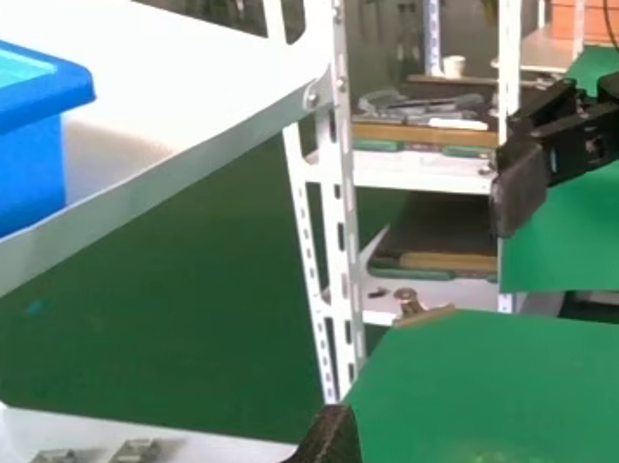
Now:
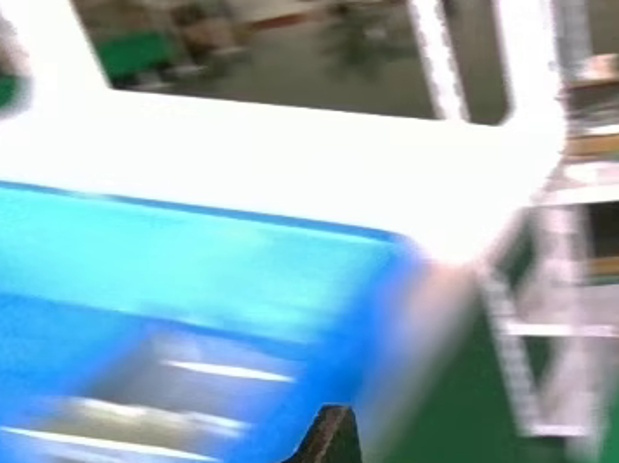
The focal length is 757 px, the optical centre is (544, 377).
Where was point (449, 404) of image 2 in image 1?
[253, 387]
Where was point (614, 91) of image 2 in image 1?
[457, 90]
